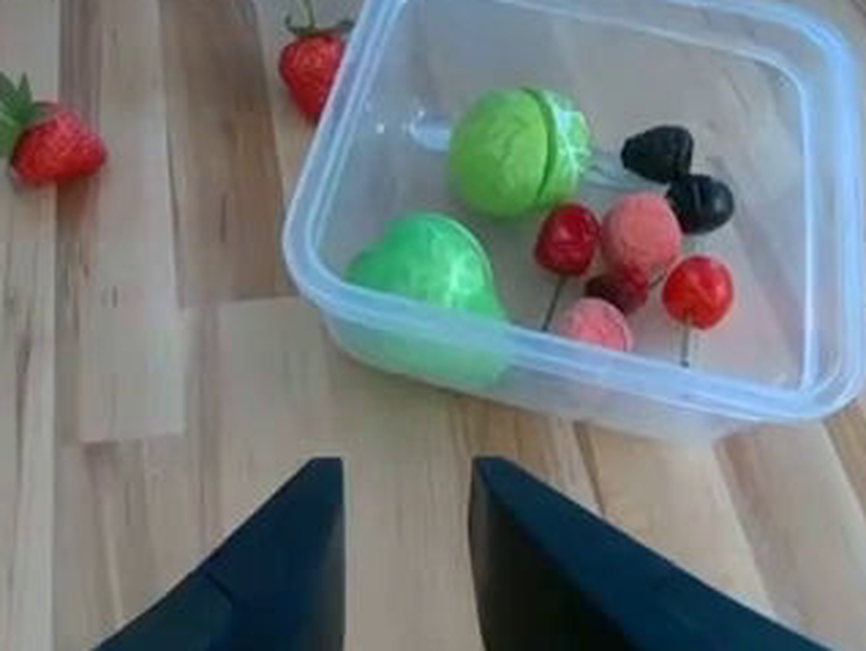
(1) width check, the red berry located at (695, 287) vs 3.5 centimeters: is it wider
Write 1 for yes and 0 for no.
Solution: 0
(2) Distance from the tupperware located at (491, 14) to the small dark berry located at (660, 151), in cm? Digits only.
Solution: 8.6
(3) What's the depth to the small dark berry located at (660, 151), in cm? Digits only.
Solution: 33.6
